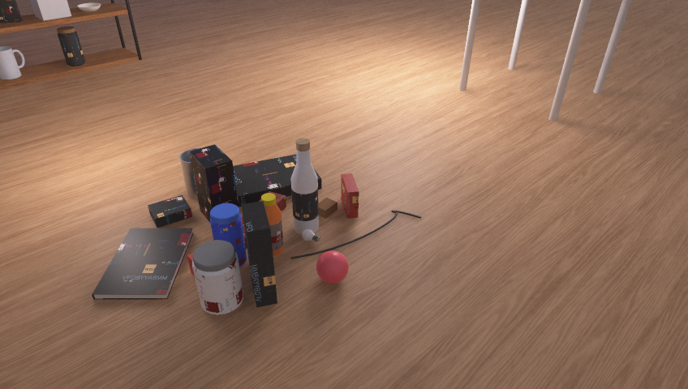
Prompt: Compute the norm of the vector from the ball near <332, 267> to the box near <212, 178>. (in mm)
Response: 342mm

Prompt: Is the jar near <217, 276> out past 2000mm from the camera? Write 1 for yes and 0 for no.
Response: 0

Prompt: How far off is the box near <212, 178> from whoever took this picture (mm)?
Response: 1055mm

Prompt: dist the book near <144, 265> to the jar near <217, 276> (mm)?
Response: 246mm

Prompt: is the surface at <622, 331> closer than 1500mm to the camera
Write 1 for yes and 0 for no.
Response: 1

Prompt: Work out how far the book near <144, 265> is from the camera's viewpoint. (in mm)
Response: 999mm

